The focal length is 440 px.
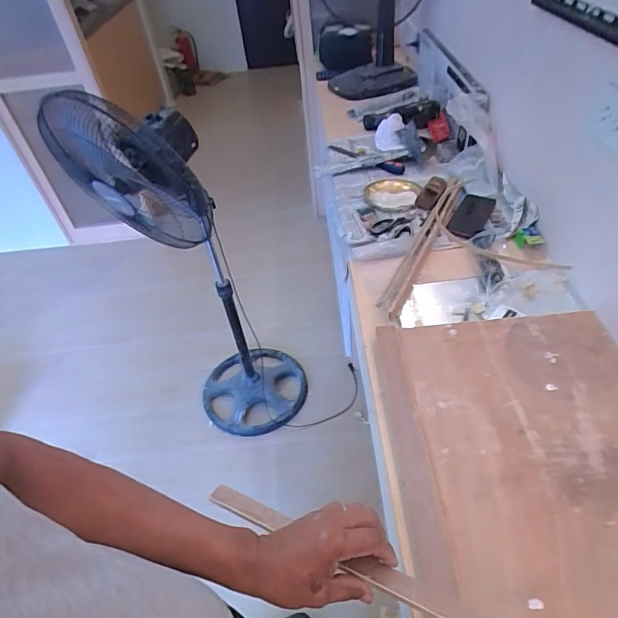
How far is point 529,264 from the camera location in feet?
2.941

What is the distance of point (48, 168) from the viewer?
2.358 metres

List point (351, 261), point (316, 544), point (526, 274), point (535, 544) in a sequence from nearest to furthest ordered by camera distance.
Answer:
point (316, 544)
point (535, 544)
point (526, 274)
point (351, 261)

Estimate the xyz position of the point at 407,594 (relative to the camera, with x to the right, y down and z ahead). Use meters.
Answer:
(0.092, 0.267, 0.396)

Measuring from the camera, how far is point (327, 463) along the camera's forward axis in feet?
5.026

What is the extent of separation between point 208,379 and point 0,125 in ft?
5.335

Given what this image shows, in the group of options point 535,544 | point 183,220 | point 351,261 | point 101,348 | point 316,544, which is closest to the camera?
point 316,544

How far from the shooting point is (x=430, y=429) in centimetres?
64.7

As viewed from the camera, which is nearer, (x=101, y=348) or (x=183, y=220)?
(x=183, y=220)

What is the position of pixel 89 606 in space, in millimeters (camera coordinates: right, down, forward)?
(-117, 160, 233)

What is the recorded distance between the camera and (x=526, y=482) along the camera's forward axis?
582 millimetres

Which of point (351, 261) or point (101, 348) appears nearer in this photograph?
point (351, 261)

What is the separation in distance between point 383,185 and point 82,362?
1.572m

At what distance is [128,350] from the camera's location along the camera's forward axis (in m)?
2.093

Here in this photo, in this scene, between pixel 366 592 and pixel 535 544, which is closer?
pixel 366 592

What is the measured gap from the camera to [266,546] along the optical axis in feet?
1.341

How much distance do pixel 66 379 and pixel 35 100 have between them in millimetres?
1313

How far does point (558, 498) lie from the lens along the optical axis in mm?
562

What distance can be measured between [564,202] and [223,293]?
3.150 ft

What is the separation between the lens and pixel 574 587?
489mm

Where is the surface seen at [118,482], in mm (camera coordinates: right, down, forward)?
(-181, 166, 421)

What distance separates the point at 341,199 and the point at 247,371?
32.57 inches

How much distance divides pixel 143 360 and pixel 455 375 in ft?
5.431
